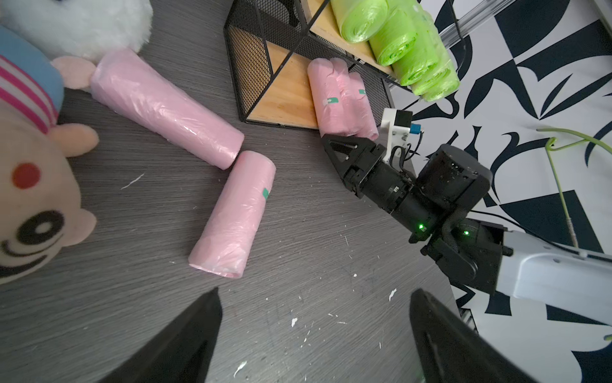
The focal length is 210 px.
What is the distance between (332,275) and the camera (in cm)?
34.7

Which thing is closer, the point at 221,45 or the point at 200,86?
the point at 200,86

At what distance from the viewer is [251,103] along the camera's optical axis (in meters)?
0.296

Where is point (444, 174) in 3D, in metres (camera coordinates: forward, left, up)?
(0.250, -0.155, 0.011)

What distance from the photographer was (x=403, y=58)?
0.936 feet

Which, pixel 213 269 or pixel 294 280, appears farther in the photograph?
pixel 294 280

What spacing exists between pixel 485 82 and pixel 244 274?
0.756 m

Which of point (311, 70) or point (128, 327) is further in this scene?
point (311, 70)

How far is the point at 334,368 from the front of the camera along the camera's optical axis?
303 millimetres

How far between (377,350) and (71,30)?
52.1 centimetres

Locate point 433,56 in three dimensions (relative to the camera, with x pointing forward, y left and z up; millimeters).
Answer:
(277, -158, 156)

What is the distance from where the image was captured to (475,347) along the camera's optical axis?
0.065 metres

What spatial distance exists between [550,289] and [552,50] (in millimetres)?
585

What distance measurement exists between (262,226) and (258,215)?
0.148 ft

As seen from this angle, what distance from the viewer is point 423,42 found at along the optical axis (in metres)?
0.272

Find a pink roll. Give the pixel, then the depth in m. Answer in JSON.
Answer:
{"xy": [236, 212], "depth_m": 0.230}

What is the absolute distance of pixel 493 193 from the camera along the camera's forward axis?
1.919 feet

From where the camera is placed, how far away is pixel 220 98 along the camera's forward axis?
305mm
